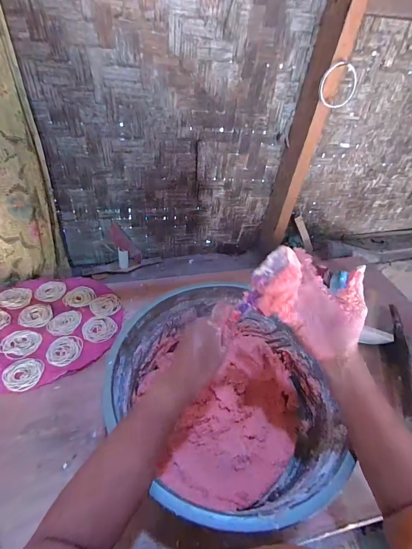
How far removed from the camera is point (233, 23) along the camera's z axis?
25.77 inches

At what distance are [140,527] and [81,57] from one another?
0.920 metres

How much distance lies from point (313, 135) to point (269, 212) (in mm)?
304

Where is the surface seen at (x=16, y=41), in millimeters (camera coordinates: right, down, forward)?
(-391, -482, 595)

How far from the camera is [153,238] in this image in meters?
1.015

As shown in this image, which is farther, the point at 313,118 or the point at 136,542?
the point at 313,118

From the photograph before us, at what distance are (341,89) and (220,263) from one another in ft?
2.152

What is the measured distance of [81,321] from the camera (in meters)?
0.734

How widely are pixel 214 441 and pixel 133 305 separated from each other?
41.6 cm

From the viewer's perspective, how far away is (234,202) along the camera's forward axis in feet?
3.295

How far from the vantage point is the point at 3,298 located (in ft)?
2.522

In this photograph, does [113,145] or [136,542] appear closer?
[136,542]

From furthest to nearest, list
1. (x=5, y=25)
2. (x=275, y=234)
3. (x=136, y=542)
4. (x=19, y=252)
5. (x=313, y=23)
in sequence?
(x=275, y=234)
(x=19, y=252)
(x=313, y=23)
(x=5, y=25)
(x=136, y=542)

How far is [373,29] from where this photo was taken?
72.4 cm

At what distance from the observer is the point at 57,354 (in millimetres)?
659

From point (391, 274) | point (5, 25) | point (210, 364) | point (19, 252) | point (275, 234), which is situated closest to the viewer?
point (210, 364)

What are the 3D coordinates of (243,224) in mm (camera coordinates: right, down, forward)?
(139, -186, 1076)

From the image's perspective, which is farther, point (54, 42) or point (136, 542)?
point (54, 42)

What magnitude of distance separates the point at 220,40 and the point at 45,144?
49.8 centimetres

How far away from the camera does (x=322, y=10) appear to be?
0.671 meters

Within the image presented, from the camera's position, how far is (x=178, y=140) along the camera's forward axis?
0.813 meters

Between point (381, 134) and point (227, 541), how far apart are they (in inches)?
43.97

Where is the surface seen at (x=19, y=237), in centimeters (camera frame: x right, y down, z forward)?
(-52.1, -10.4, 80.6)
